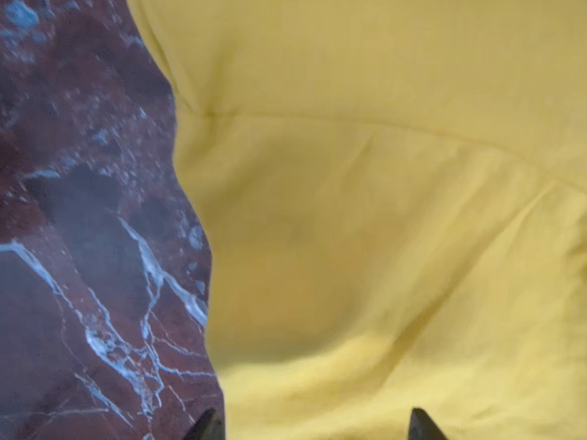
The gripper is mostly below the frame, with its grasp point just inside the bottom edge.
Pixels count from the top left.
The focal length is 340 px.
### gripper to the cloth located at x=488, y=152 move?? left right up down fwd back
Right: 60 millimetres, up: 60 millimetres and forward: 51 millimetres

